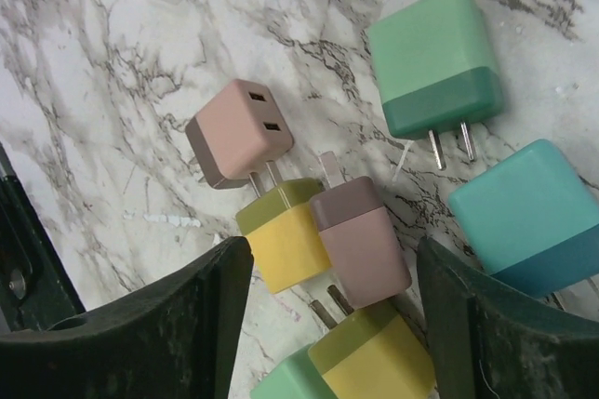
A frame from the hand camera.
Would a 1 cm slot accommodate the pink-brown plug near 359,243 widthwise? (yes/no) no
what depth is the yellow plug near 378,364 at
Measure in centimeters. Roughly 16.6 cm.
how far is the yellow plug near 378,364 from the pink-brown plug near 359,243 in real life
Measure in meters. Estimated: 0.051 m.
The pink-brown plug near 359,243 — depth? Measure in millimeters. 164 mm.
